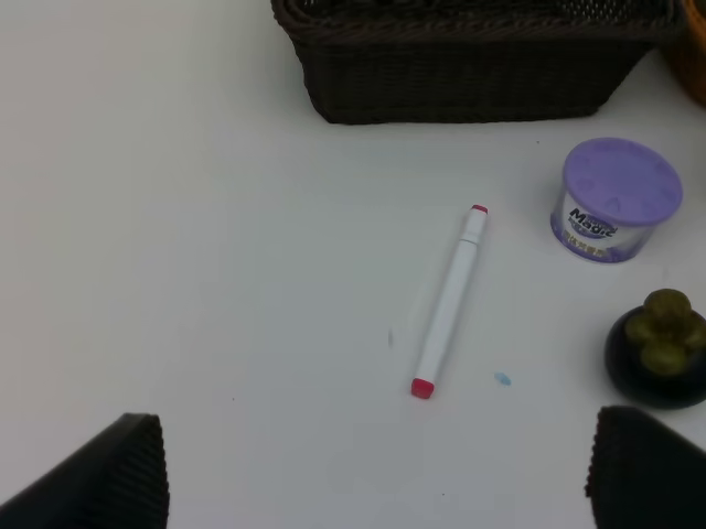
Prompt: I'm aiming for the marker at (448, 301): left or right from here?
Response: right

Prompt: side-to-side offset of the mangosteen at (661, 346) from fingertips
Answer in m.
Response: right: 0.210

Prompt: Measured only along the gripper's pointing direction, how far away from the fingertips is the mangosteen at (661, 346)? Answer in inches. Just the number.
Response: 12.2

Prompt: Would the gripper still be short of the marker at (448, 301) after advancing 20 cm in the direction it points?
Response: Yes.

